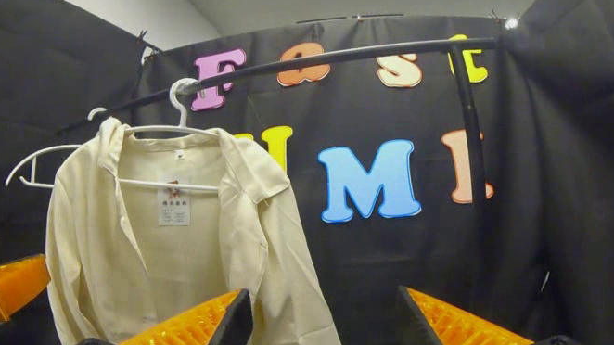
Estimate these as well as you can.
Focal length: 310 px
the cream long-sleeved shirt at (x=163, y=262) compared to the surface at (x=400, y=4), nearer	the cream long-sleeved shirt at (x=163, y=262)
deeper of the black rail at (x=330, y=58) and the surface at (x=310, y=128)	the surface at (x=310, y=128)
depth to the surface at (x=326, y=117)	1.114 meters
